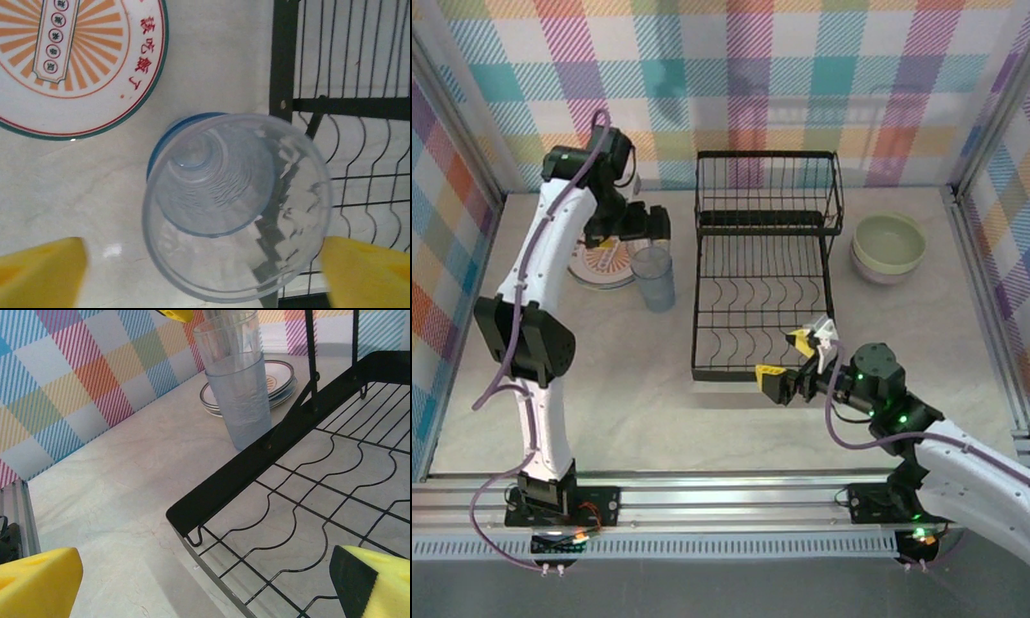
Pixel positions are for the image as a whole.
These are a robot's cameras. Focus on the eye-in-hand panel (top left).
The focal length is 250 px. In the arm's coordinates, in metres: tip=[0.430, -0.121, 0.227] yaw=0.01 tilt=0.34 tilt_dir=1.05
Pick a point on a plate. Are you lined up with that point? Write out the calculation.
Plate: at (70, 57)
Where the gripper would land: (171, 157)
Offset right in the image ≈ -0.093 m
Offset up in the image ≈ 0.103 m
Image right, in the arm's axes = (cos(yaw), sin(yaw)) = (cos(0.01), sin(0.01)) = (1.000, 0.010)
Image up, in the arm's axes = (-sin(yaw), cos(yaw)) = (-0.010, 1.000)
Move = offset right * image right + offset up * image up = -0.093 * (1.000, 0.010) + 0.103 * (-0.010, 1.000) = (-0.094, 0.102) m
Target = tip + move = (0.430, -0.121) + (-0.094, 0.102) = (0.336, -0.019) m
Distance to move = sqrt((-0.094)^2 + 0.102^2) = 0.139 m
Lined up (within 0.02 m)? 0.139 >= 0.02, so no
